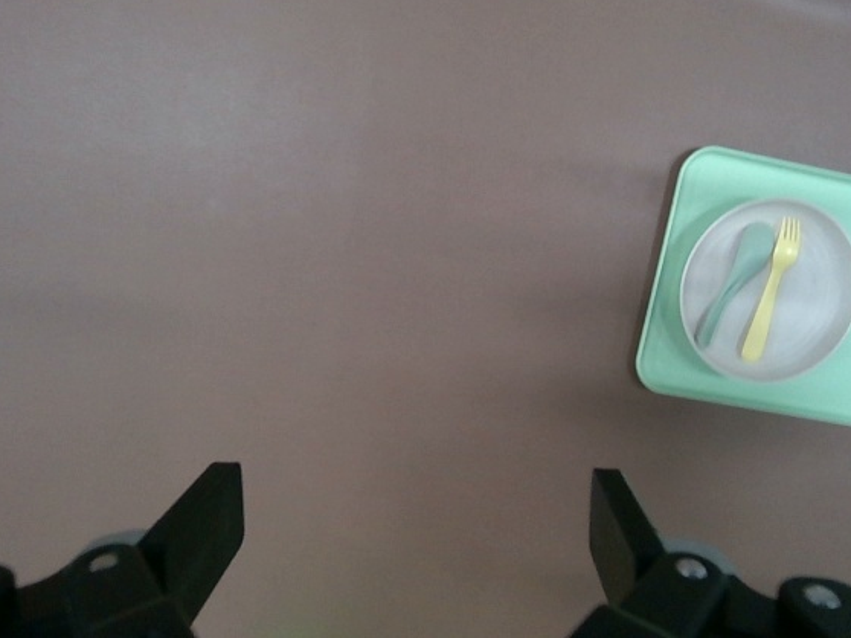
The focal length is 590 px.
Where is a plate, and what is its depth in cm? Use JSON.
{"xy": [818, 301], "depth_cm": 63.1}
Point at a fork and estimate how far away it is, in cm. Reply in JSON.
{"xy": [790, 232], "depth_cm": 61.5}
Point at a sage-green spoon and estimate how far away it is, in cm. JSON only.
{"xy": [757, 244], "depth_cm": 61.5}
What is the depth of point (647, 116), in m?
0.609
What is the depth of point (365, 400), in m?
0.627
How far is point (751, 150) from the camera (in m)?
0.620
